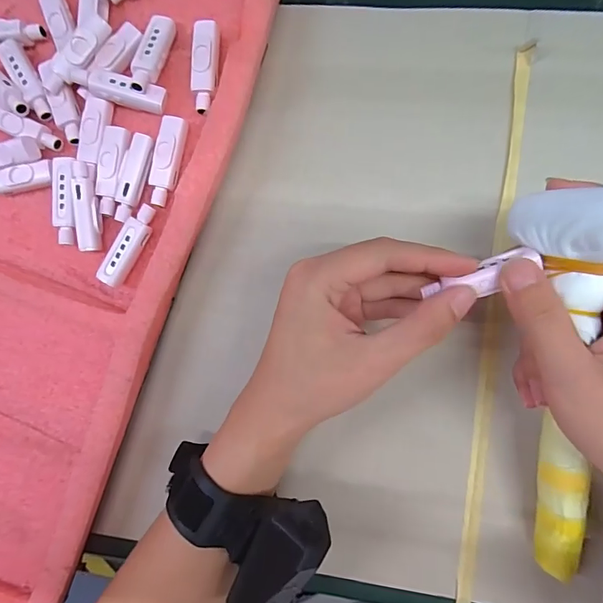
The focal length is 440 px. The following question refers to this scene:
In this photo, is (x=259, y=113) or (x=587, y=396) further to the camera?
(x=259, y=113)

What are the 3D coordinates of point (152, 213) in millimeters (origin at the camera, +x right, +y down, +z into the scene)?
(-96, -56, 280)

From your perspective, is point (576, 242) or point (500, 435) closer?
point (576, 242)

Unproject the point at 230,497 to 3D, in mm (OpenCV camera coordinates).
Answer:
(-38, 105, 232)

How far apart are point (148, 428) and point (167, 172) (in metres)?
0.171

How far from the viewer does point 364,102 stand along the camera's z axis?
293mm

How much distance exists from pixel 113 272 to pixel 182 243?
2.03 inches

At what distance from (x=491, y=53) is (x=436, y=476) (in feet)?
0.892

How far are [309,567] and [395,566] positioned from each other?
89 mm

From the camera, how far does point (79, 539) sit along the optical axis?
0.268 metres

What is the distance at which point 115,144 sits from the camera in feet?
0.915

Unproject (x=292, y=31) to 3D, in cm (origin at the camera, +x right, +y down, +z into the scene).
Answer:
(-0.6, -18.1, 29.2)

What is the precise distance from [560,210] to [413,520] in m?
0.201

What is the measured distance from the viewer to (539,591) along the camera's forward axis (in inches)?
10.62

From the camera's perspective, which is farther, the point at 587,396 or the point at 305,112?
the point at 305,112

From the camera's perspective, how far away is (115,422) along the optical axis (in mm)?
266

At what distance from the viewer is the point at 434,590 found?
0.886 feet

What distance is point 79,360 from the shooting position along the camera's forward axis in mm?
290

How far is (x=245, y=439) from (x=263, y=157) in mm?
181

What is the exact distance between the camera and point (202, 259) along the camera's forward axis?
0.970 ft

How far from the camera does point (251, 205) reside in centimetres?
29.1
